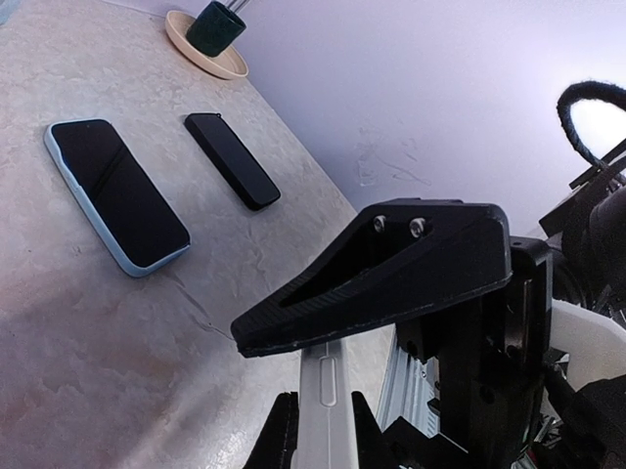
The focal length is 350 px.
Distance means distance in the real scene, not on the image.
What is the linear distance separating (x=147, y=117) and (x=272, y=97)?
46.7cm

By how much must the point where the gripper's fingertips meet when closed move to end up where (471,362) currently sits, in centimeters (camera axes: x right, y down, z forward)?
(5.9, -0.2, 2.2)

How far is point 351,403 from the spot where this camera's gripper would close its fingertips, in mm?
23

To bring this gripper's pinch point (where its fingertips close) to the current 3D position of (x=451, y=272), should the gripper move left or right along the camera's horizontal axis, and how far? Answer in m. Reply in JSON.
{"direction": "right", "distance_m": 0.034}

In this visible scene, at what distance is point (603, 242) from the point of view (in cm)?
12.2

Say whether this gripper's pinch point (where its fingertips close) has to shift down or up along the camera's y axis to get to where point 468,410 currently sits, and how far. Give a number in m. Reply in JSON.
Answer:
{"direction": "down", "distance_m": 0.023}

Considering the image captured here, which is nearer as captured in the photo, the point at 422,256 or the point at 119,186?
the point at 422,256

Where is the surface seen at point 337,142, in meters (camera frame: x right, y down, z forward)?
(0.052, -0.205, 0.745)

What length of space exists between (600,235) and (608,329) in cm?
6.7

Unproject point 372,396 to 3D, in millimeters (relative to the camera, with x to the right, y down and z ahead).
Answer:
(65, 182, 358)

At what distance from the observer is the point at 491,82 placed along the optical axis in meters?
0.605

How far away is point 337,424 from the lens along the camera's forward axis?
0.223 ft

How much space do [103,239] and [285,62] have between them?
0.652 m

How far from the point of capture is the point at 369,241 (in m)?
0.122

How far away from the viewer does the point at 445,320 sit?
0.130 metres

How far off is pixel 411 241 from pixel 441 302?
0.087 ft

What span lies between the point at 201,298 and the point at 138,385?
0.096 m

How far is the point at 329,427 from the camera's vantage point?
0.067m

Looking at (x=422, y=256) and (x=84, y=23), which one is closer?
(x=422, y=256)

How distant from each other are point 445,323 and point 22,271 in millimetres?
231

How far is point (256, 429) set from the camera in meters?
0.225

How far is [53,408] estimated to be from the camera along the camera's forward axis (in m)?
0.129

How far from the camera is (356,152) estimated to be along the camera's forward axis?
739 millimetres

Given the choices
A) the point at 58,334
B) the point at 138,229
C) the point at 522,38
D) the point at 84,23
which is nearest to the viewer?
the point at 58,334

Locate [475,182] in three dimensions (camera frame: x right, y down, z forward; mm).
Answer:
(345, -113, 679)

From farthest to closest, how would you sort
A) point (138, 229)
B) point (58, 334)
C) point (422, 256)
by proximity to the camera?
point (138, 229)
point (58, 334)
point (422, 256)

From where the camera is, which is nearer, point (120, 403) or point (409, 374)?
point (120, 403)
